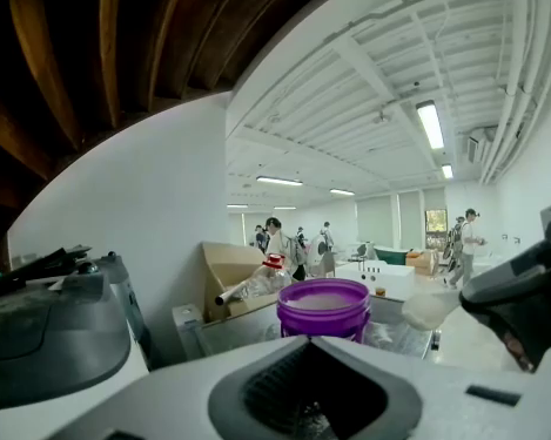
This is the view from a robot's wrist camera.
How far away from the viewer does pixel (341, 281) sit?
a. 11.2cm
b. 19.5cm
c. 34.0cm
c
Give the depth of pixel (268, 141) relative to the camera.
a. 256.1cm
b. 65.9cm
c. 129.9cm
a
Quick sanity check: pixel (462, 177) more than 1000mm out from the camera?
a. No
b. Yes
b
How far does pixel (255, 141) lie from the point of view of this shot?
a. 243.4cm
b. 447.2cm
a
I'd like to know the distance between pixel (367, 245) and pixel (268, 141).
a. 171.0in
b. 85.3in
a
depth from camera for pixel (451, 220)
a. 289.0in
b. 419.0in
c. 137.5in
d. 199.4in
c
